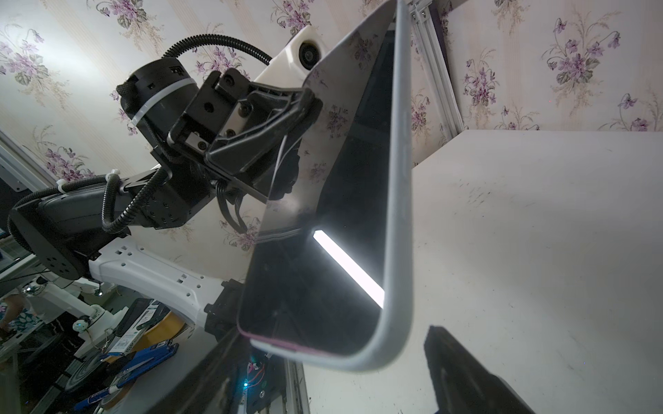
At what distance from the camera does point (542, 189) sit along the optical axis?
1.380 feet

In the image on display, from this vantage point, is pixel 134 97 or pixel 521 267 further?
pixel 521 267

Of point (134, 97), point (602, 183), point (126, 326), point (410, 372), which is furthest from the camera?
point (126, 326)

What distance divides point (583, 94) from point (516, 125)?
0.153 meters

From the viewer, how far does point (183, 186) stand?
9.95 inches

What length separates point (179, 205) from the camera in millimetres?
256

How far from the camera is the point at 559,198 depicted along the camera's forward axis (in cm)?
38.8

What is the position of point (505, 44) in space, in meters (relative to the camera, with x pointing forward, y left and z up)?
(0.578, -0.420, 0.373)

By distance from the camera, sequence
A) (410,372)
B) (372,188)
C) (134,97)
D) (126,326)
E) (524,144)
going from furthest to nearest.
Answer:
(126,326) → (524,144) → (410,372) → (134,97) → (372,188)

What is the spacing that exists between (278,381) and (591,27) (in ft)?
2.686

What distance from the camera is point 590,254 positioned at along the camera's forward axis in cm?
30.0

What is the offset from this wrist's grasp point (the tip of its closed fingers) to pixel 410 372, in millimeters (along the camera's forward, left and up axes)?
(208, -98, -153)

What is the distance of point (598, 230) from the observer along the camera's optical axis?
12.49 inches

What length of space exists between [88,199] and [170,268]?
15.1 cm

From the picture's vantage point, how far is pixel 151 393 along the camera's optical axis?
0.549 meters

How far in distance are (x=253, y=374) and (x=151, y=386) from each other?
36.5 centimetres

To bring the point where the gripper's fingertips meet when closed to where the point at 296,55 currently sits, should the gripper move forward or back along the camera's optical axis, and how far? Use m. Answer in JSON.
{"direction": "forward", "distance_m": 0.105}

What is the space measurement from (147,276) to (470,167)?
70.6 centimetres

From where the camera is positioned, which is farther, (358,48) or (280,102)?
(280,102)

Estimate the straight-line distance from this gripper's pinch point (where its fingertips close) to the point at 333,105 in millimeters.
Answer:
95

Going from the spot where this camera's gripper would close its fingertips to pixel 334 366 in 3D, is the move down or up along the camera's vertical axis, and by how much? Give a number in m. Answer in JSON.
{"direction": "up", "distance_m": 0.017}

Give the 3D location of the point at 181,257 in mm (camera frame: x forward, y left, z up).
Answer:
(676, 448, -144)

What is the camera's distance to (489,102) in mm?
676

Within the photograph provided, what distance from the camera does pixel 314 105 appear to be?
0.416ft

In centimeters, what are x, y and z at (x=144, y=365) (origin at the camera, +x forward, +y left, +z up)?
(61.3, 50.5, -39.7)

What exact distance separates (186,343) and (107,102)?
60.0cm

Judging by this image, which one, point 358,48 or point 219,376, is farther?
point 358,48
